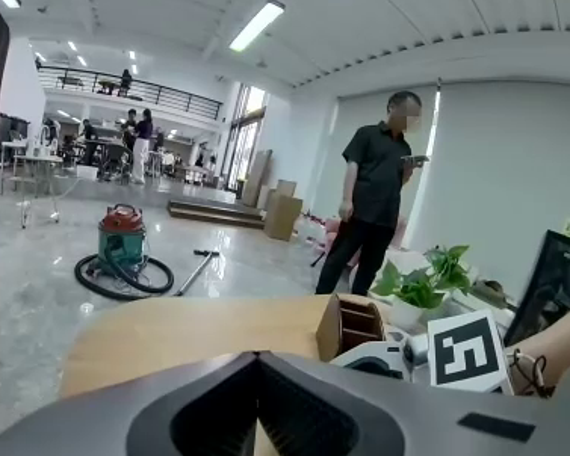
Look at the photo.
Seen from the camera, the spot at (198, 41) lies at a depth of 2.91 m.
From the viewpoint of this photo, the vacuum cleaner @ (123, 252) is 1.22 m away.
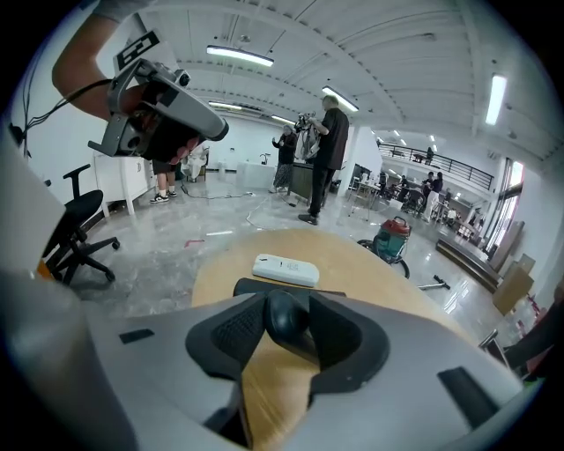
Seen from the camera, the spot at (368, 230) lies at a depth of 1.93 m.
From the viewpoint of this photo, the spot at (254, 193) is 2.65 m away.
